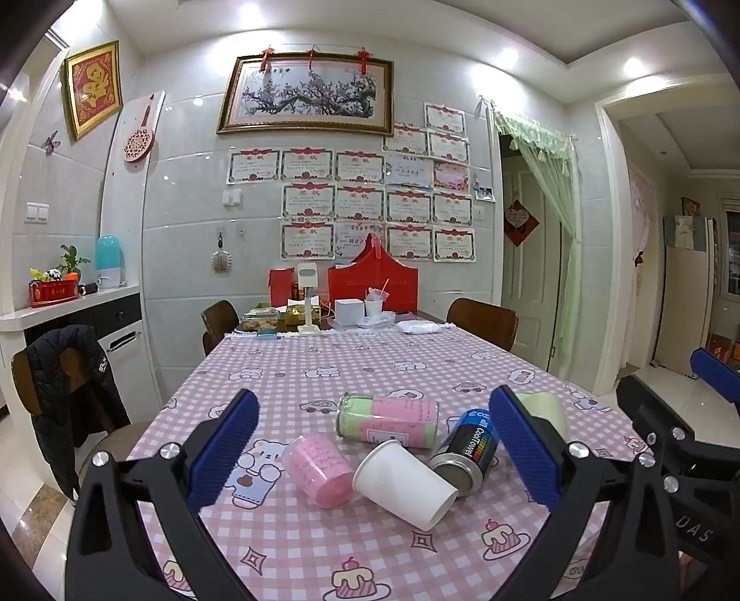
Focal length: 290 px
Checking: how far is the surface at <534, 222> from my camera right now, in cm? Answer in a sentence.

Measured from the camera, the surface at <534, 222> is 210.2 cm away.

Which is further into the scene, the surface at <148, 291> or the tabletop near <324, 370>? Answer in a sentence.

When the surface at <148, 291> and the tabletop near <324, 370> are compared by camera distance, the farther is the surface at <148, 291>.

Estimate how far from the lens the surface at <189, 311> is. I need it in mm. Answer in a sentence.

The estimated depth of the surface at <189, 311> from the camera is 1301 mm.

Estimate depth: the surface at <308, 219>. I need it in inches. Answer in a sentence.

From the viewpoint of this photo, the surface at <308, 219> is 54.1 in away.

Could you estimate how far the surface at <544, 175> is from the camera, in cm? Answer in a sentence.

From the viewpoint of this photo, the surface at <544, 175> is 161.6 cm away.

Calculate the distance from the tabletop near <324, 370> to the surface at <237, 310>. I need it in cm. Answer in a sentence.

The direct distance between the tabletop near <324, 370> and the surface at <237, 310> works out to 94.2 cm.

